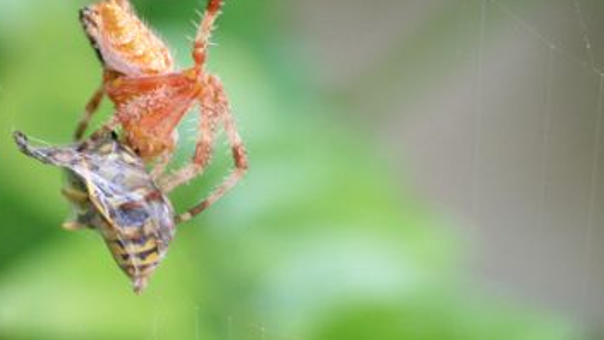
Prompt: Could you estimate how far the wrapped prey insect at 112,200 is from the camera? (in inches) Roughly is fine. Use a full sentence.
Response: Seen from the camera, the wrapped prey insect at 112,200 lies at a depth of 5 inches.

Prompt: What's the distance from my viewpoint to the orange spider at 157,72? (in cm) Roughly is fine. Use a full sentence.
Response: The camera sees the orange spider at 157,72 at a depth of 14 centimeters.

